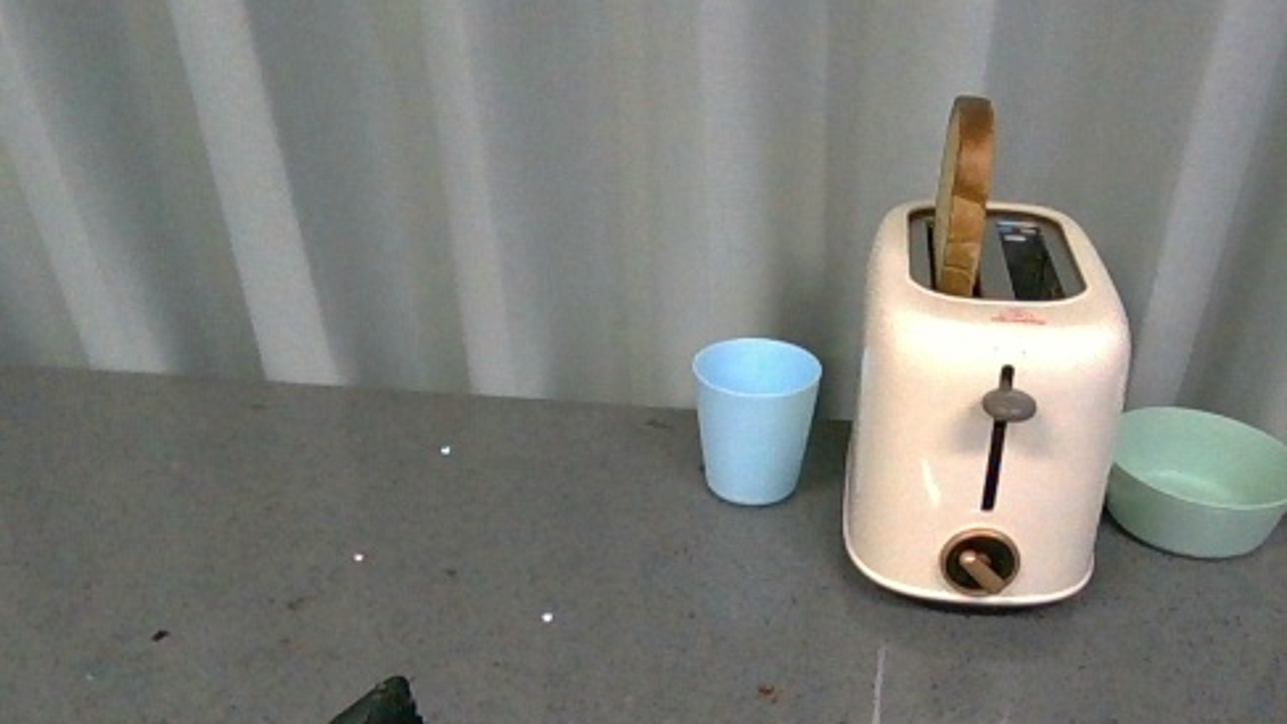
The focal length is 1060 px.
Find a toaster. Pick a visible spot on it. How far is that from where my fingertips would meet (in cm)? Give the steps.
Where the fingertips would meet: pixel (849, 718), depth: about 10.2 cm
Toaster: pixel (989, 389), depth: about 48.8 cm
Ahead = object depth - fingertip depth = 48.8 - 10.2 = 38.6 cm
Right of the fingertips: about 9.8 cm
Down from the fingertips: about -7.1 cm
Distance = sqrt(ahead^2 + right^2 + down^2) = sqrt(38.6^2 + 9.8^2 + (-7.1)^2) = 40.5 cm
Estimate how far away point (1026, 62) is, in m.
0.635
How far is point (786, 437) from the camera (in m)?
0.630
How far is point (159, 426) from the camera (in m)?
0.720
